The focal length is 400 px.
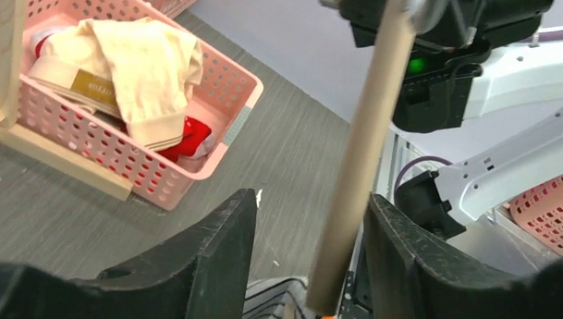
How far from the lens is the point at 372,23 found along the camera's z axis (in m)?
0.183

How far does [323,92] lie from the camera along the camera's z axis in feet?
2.634

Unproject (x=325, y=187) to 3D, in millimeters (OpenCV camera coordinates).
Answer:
(70, 43, 617)

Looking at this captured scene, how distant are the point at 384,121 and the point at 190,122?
0.410m

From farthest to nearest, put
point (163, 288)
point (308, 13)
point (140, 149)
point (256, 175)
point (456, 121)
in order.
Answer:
1. point (308, 13)
2. point (256, 175)
3. point (140, 149)
4. point (456, 121)
5. point (163, 288)

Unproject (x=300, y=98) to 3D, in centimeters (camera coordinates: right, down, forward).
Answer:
(3.7, -11.2, 72.8)

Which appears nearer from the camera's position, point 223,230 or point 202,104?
point 223,230

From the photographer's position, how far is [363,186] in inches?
4.68

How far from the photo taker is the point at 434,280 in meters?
0.065

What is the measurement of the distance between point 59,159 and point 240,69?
24.2 centimetres

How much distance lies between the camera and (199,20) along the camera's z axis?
713 mm

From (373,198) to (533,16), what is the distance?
229mm

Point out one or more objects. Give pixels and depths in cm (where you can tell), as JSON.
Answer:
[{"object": "beige underwear", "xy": [139, 63], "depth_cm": 43.4}, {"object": "bar", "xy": [365, 132], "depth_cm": 11.7}, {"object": "striped cloth", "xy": [268, 317]}, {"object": "pink basket", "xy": [88, 128], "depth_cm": 39.8}]

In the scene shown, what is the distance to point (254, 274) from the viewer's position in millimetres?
464

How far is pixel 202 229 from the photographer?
0.343ft

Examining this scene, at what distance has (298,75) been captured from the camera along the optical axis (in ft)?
2.615

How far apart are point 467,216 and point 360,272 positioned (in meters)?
0.161

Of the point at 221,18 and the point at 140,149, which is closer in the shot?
the point at 140,149
